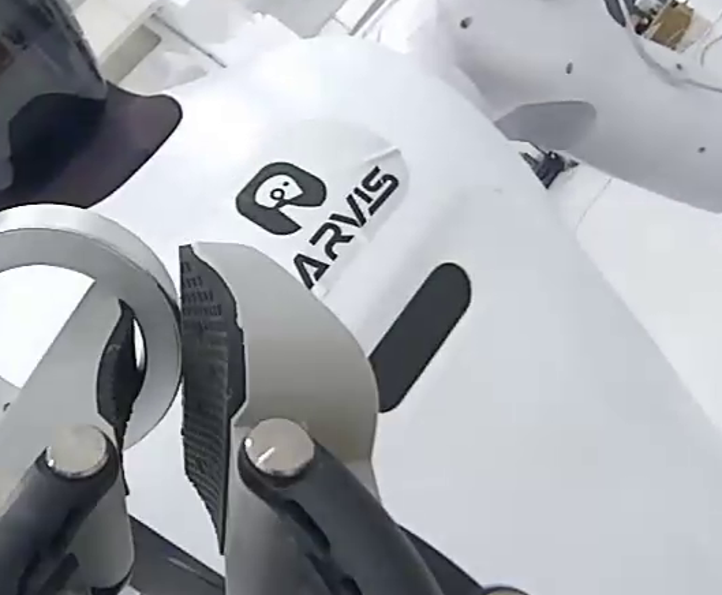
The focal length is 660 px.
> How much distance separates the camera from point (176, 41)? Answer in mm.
About 4847 mm
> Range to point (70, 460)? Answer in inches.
About 3.1 in
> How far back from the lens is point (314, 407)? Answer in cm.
About 9.7 cm
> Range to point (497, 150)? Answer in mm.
About 307 mm
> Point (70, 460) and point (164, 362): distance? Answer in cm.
About 4.4 cm
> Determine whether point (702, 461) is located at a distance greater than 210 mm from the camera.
Yes
